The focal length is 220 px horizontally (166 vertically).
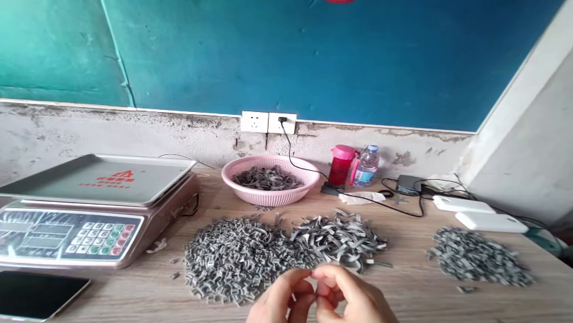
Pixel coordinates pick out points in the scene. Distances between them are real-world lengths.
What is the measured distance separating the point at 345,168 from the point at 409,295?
1.458 ft

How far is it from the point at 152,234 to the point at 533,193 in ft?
4.070

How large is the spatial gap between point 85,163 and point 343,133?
2.538 feet

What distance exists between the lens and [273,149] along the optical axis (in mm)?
780

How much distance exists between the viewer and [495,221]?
58.2cm

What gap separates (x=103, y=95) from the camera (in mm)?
674

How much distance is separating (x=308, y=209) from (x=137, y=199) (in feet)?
1.348

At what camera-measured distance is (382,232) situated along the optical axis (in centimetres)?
54.8

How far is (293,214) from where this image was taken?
589mm

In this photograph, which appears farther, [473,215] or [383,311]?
[473,215]

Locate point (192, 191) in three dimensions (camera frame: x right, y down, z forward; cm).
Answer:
(-26.3, 10.9, 61.2)

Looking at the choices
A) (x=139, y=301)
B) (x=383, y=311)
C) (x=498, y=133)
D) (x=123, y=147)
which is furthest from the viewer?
(x=123, y=147)

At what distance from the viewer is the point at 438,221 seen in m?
0.607

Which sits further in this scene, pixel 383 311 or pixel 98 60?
pixel 98 60

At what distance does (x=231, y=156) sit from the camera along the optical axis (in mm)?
804

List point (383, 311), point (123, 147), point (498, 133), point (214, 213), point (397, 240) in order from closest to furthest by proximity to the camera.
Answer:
point (383, 311)
point (397, 240)
point (214, 213)
point (498, 133)
point (123, 147)

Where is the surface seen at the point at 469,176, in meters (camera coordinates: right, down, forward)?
(0.643, 0.072, 0.750)

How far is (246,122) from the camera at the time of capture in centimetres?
72.1

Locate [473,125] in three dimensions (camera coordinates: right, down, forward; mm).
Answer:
(630, -162, 717)

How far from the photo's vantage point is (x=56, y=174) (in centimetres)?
55.7

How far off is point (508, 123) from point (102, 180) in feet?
3.717

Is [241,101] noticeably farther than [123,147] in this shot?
No

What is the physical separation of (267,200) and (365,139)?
17.04 inches
